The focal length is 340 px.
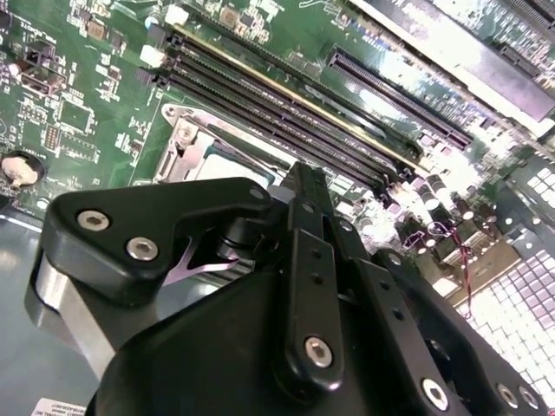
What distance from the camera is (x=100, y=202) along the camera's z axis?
0.078 metres

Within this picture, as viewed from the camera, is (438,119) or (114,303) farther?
(438,119)

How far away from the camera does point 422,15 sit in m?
0.095

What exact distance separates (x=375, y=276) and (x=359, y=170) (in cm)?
11.9

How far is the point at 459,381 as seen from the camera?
0.280 ft

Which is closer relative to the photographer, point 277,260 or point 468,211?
point 277,260

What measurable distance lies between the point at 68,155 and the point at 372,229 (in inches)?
7.56

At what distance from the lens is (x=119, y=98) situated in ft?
0.594

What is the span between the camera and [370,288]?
3.51 inches

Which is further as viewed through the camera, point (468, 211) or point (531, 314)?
point (468, 211)

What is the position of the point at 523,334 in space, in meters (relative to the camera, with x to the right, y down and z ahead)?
(0.132, 0.069, 0.182)

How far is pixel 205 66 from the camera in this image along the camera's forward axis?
16.9cm

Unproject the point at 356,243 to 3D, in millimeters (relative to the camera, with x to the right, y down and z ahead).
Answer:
(28, 13, 118)

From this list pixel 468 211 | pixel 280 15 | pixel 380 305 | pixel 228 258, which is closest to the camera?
pixel 380 305

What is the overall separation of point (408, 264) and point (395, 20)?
0.079 m

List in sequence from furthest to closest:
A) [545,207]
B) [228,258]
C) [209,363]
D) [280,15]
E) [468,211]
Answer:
[468,211] > [545,207] > [280,15] > [228,258] > [209,363]

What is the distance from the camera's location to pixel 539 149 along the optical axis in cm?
11.6

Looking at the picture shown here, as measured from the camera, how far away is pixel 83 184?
215 millimetres

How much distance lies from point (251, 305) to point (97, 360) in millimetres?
32

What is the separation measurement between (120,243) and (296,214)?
2.18 inches

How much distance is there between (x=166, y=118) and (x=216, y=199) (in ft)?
0.344

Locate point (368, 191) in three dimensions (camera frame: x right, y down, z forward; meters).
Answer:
(0.057, -0.009, 0.213)

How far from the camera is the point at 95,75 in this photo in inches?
6.86
